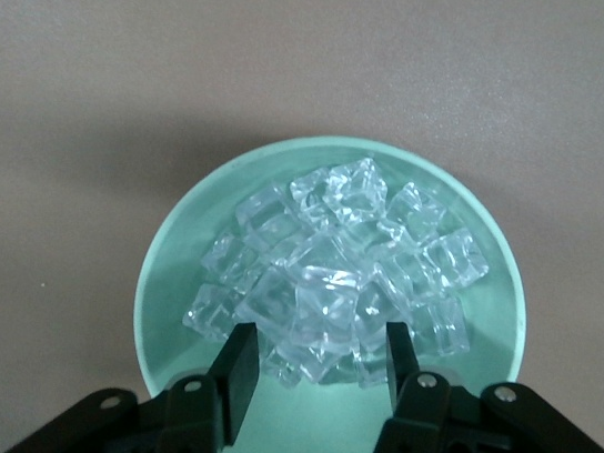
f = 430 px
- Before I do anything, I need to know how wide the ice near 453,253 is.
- about 2 centimeters
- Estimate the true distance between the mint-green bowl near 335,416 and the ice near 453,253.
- about 9 centimeters
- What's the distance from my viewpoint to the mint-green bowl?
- about 18 centimeters
